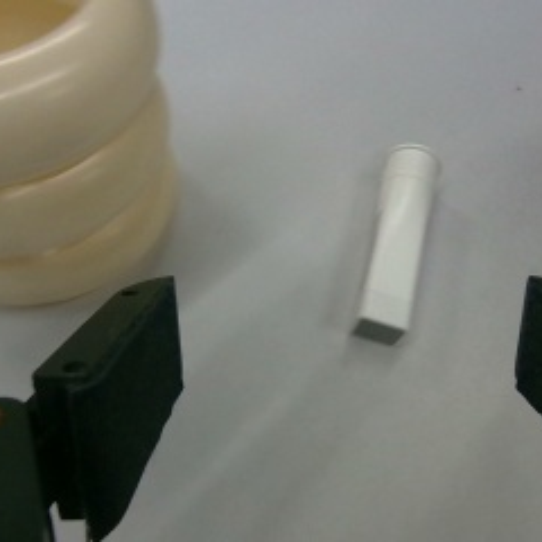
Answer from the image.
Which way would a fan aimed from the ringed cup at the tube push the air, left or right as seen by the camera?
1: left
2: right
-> 2
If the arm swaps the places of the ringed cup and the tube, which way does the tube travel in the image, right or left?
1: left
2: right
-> 1
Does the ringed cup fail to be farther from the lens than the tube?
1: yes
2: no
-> 1
